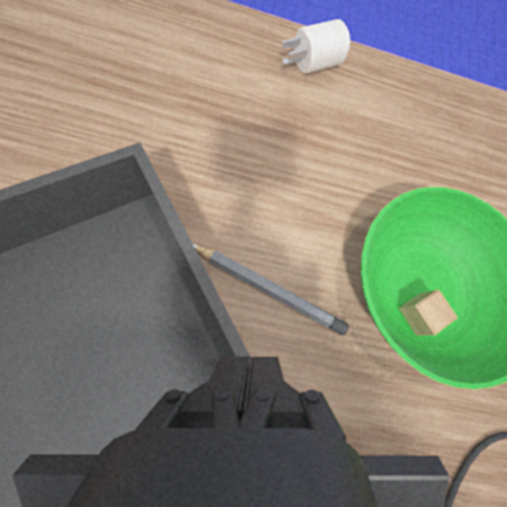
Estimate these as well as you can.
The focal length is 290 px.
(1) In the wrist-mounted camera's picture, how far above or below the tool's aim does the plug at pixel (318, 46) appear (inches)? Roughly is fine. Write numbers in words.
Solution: up seven inches
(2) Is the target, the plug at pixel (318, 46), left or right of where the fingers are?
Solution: right
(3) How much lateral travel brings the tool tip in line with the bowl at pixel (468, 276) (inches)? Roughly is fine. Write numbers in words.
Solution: right six inches
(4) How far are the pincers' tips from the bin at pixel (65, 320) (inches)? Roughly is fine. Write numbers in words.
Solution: six inches
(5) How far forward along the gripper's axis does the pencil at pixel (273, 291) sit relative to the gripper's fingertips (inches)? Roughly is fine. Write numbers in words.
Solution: four inches
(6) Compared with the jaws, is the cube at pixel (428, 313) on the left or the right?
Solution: right
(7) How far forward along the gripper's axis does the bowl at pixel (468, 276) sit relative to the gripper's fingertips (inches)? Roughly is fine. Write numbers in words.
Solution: five inches
